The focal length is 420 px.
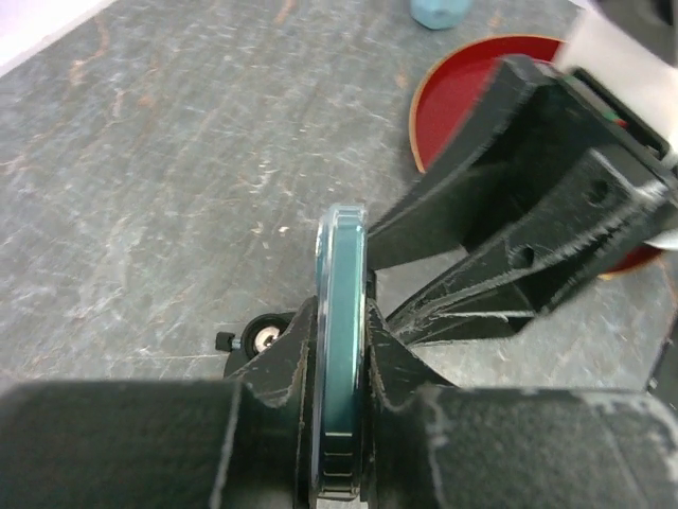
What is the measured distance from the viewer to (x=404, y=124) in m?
0.455

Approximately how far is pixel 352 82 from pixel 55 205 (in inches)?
13.00

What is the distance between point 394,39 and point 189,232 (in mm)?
336

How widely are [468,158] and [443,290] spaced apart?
2.14 inches

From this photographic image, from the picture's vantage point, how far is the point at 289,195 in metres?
0.412

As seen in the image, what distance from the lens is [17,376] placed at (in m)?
0.334

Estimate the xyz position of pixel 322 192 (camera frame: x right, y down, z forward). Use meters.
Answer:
(-0.023, -0.063, 0.416)

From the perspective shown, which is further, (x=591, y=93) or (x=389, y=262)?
(x=389, y=262)

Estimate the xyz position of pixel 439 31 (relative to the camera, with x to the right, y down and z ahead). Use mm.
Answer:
(117, -278, 511)

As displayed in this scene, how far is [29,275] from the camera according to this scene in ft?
1.196

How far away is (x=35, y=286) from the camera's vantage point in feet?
1.184

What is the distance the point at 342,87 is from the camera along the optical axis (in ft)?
1.533

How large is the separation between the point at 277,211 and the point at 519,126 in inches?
10.98

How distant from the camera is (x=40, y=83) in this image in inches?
17.32

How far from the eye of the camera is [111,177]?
0.405 metres

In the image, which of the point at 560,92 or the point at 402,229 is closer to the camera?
the point at 560,92

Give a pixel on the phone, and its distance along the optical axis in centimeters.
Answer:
[341, 255], 10.3 centimeters

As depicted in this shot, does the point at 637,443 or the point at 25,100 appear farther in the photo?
the point at 25,100
